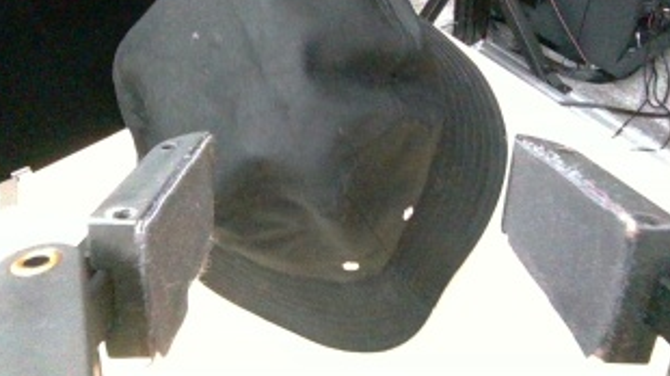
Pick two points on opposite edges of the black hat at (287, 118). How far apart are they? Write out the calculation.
Real size ≈ 23.8 cm
Edges: (147, 11), (466, 255)
Apparent size = √((466 − 147)² + (255 − 11)²) = 402 px
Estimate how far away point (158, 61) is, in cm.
22.0
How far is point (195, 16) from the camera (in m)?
0.216
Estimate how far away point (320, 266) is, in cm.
24.6
